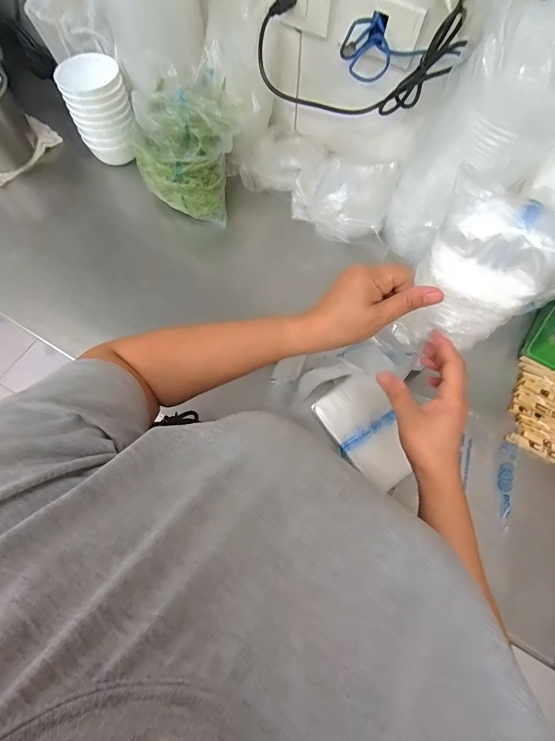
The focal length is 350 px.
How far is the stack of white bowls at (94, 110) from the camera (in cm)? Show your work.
Opposite edges: (76, 55), (126, 164)
True span ≈ 22.4 cm
Span in pixels = sqrt((126 - 76)^2 + (164 - 55)^2) = 120 px
Depth = focal length * true span / span in pixels = 350 * 22.4 / 120 = 65.3 cm
